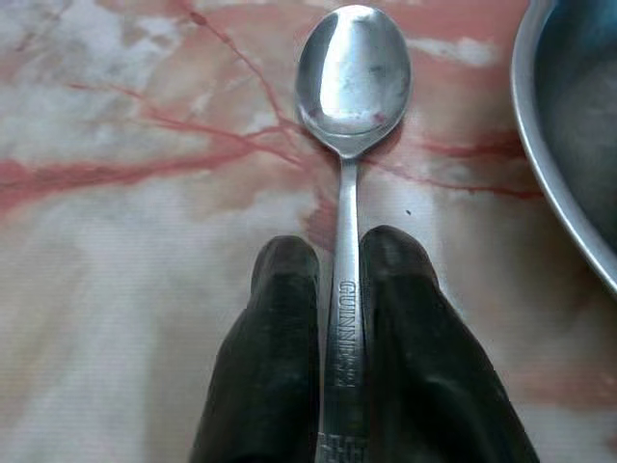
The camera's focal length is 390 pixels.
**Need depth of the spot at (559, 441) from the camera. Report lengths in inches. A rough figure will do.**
3 inches from the camera.

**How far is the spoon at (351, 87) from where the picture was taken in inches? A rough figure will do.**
About 5 inches from the camera.

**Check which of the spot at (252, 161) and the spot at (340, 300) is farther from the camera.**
The spot at (252, 161) is further away.

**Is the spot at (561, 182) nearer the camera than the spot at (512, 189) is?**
yes

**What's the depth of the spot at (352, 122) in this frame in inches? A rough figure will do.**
About 5 inches from the camera.

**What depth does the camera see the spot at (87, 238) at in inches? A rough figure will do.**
It's about 5 inches away.

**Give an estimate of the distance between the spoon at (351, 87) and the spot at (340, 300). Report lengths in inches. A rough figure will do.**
I'd say 3 inches.

